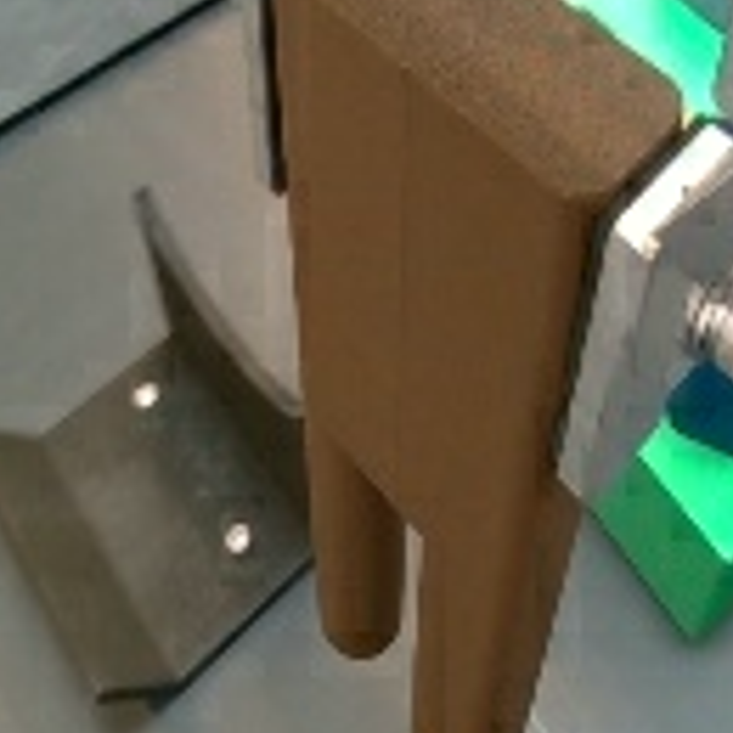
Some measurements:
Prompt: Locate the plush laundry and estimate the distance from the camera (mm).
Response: No plush laundry in view, so I can't say.

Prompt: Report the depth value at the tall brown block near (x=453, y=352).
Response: The camera is 139 mm from the tall brown block near (x=453, y=352).

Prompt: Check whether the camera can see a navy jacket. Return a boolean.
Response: false

